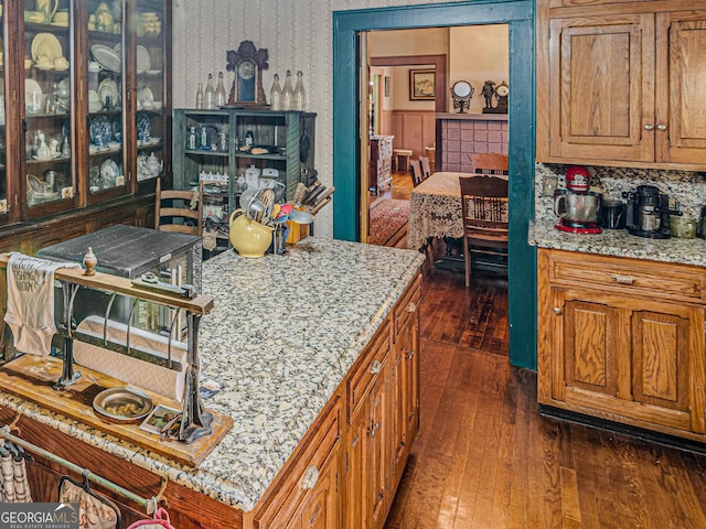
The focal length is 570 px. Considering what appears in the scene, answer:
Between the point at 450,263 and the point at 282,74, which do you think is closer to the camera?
the point at 282,74

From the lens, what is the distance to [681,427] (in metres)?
2.54

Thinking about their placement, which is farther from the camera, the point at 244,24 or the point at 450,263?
the point at 450,263

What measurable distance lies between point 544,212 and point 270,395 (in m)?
2.44

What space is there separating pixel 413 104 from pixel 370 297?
1139 centimetres

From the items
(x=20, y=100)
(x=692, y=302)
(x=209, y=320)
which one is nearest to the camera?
(x=209, y=320)

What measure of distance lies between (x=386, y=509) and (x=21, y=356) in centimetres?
129

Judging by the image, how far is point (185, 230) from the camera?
3725mm

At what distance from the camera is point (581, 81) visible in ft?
9.04

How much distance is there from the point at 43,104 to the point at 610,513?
3.69 m

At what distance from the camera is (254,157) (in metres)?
4.00

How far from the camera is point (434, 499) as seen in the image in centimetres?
222

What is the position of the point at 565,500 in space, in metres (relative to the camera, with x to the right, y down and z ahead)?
(0.83, 0.92, 2.22)

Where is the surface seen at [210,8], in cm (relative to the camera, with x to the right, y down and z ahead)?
(-103, -184, 410)

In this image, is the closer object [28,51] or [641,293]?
[641,293]

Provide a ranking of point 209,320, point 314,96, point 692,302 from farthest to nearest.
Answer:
point 314,96 → point 692,302 → point 209,320

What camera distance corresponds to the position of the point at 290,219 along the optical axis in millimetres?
2457

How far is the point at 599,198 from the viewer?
2908 mm

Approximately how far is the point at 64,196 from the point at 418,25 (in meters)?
2.43

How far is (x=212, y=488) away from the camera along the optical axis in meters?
0.95

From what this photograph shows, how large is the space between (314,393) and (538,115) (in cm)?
217

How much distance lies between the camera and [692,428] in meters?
2.52

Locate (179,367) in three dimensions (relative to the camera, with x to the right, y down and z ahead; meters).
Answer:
(-0.31, 0.19, 1.03)
